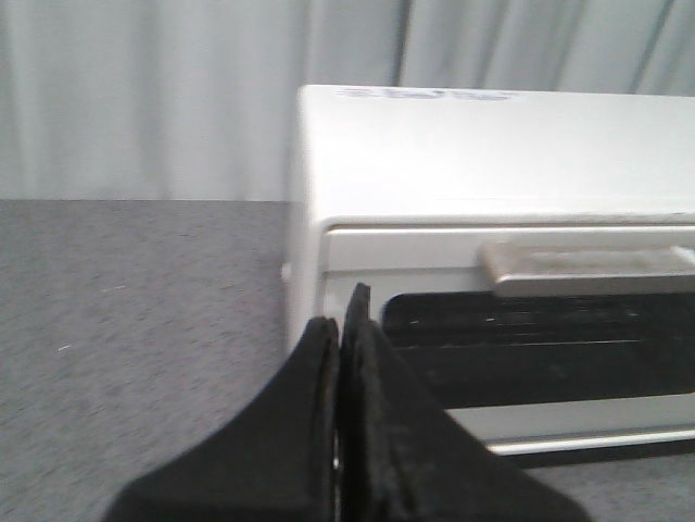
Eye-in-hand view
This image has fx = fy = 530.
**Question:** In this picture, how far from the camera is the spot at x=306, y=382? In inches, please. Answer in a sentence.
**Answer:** That's 3.5 in.

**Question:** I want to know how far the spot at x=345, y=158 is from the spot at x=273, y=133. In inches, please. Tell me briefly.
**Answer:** Around 14.1 in.

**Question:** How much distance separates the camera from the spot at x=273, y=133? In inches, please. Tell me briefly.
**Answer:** Somewhere near 24.8 in.

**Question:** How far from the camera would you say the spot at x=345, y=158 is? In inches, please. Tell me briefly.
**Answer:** About 11.5 in.

